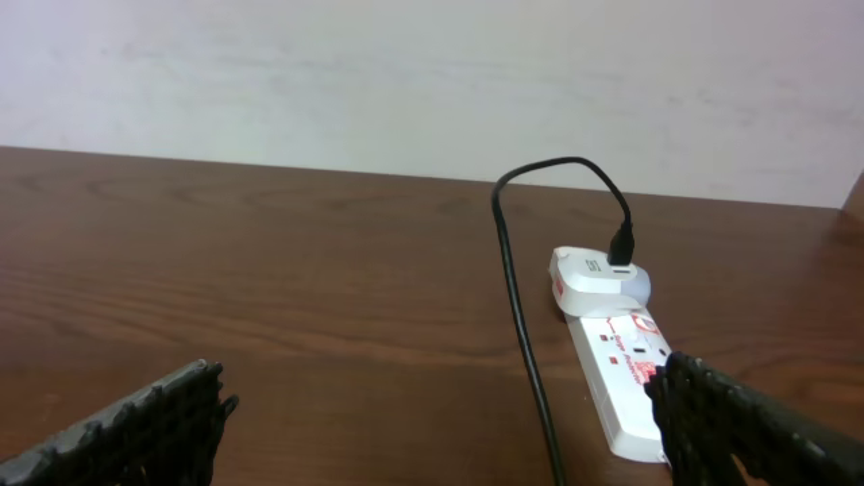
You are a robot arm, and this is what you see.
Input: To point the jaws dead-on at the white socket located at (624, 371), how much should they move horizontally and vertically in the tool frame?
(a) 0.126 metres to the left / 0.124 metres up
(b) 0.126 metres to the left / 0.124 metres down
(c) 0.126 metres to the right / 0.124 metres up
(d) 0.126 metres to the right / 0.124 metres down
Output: d
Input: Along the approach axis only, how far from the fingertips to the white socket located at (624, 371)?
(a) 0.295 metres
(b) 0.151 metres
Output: b
